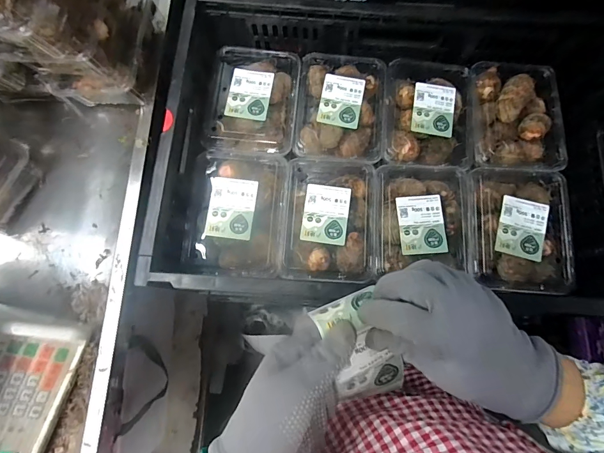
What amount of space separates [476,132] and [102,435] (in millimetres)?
654

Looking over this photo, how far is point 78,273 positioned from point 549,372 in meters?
0.55

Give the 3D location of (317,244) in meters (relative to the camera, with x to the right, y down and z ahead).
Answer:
(0.022, 0.024, 0.489)

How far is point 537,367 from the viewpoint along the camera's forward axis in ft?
0.82

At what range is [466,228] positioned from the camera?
0.50m

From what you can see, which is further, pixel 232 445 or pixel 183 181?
pixel 183 181

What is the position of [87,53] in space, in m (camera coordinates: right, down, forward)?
(-0.250, -0.203, 0.425)

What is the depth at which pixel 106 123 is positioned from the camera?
22.14 inches

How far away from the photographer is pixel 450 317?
23.5 centimetres

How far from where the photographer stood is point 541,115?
529 mm

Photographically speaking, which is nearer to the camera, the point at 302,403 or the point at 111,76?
the point at 302,403

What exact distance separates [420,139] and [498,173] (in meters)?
0.12

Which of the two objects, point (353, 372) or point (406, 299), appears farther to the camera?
point (353, 372)

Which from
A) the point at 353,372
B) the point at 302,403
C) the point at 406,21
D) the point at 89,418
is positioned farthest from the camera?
the point at 406,21

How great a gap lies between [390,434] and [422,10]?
508 mm

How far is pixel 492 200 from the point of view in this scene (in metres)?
0.51

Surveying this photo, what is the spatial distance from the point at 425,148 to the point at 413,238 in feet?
0.52

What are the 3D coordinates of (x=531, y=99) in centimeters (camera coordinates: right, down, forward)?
(35.8, -19.7, 54.1)

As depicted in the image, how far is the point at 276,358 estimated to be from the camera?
276mm

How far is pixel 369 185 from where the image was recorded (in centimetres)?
51.5

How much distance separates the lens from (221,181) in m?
0.49

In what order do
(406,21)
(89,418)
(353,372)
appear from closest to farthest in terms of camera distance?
(353,372), (89,418), (406,21)

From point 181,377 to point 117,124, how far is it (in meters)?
0.75
